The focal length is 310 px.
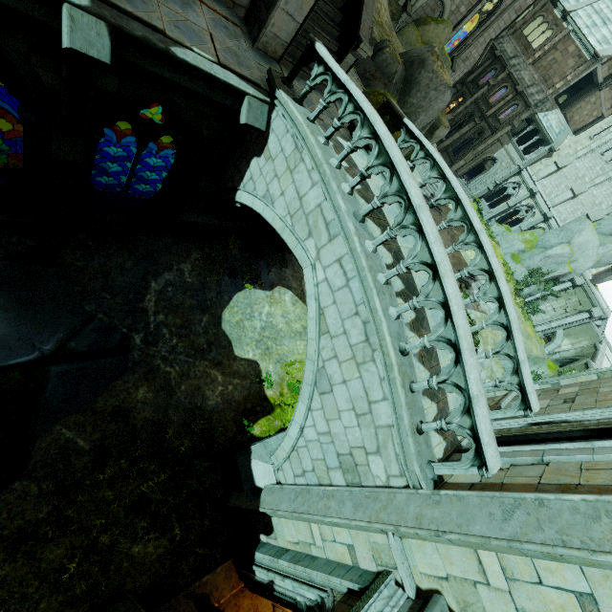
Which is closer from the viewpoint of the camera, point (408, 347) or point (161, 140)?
point (408, 347)

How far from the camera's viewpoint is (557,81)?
30688mm

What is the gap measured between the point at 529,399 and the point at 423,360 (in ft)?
8.15

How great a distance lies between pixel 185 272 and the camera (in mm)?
10617

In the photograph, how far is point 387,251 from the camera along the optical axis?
698 centimetres

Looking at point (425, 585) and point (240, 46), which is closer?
point (425, 585)

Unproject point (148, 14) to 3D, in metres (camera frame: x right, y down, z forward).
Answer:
(-2.83, -5.23, 5.50)

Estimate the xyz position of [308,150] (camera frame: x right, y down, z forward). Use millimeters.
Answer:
(51, -3307, 6512)

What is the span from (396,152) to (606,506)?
5.46 m

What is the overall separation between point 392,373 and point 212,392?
22.1 feet

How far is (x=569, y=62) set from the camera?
30.0 m

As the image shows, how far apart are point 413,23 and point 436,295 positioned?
2796cm

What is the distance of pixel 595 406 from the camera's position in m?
6.57

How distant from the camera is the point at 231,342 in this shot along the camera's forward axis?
11.2 m

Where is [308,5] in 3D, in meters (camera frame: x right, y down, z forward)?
(0.06, -7.03, 7.15)

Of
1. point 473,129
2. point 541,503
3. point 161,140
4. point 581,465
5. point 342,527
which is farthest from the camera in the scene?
point 473,129

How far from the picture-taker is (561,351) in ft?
105

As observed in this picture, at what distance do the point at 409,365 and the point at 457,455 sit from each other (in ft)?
7.55

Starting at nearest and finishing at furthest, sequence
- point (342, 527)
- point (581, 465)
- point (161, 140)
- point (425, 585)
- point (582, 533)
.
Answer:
point (582, 533) → point (581, 465) → point (425, 585) → point (342, 527) → point (161, 140)

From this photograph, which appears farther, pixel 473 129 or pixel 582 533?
pixel 473 129

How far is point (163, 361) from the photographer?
31.6ft

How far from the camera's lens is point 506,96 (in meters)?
32.8

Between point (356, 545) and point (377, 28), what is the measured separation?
18523 millimetres
